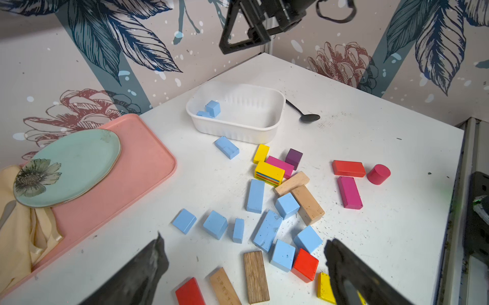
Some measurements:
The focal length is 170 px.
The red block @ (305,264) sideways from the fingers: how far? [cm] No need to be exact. 9 centimeters to the right
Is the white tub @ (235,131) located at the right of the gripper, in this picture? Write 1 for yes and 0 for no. 0
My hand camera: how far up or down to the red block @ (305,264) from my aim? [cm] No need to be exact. 17 centimeters down
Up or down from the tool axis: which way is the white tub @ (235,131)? down
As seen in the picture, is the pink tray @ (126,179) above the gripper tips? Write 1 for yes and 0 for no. 1
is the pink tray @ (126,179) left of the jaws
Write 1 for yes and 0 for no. 1
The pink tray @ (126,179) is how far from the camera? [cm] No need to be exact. 37 centimeters
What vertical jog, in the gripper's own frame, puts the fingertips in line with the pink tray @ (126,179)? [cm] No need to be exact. 14 centimeters down
